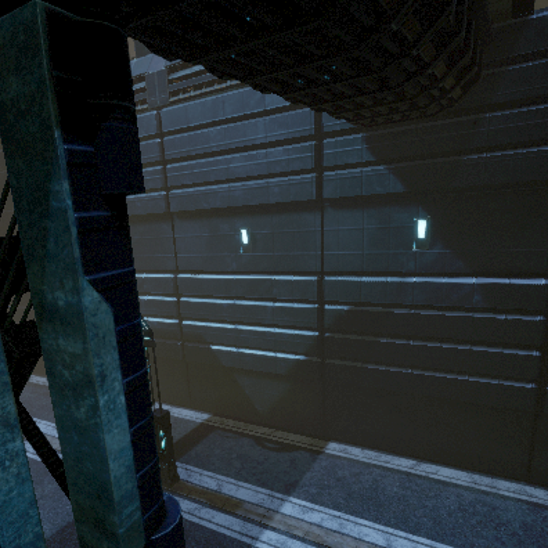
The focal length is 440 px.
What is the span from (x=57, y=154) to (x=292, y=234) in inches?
541

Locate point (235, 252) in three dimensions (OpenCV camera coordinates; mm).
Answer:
(-1472, -711, 16288)

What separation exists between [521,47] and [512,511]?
37.5ft

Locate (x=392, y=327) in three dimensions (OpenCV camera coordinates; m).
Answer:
(3.50, 1.71, 14.09)

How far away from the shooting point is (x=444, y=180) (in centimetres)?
1299

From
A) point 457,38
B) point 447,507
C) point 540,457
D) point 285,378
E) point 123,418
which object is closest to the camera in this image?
point 123,418

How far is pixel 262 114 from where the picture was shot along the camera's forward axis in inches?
591

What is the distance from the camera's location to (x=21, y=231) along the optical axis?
5.85 feet

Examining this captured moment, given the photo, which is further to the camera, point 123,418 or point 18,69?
point 123,418

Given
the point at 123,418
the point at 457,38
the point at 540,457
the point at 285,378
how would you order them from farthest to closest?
the point at 285,378 > the point at 540,457 > the point at 457,38 > the point at 123,418

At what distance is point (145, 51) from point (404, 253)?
14040mm

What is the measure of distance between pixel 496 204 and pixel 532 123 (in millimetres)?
1889

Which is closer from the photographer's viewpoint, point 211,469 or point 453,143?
point 453,143

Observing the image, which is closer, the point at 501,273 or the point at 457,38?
the point at 457,38

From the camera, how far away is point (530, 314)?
12.7 metres

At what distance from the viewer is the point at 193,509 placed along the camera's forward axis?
1180 centimetres

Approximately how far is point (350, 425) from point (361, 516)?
3905 mm

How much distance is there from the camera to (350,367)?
14.8 meters

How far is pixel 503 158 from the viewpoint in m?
12.4

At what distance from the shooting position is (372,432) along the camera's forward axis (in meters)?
15.1

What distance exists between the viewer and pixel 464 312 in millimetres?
13294

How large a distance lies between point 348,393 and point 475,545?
565 cm

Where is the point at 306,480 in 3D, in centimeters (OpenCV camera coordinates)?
(98, 643, 1328)
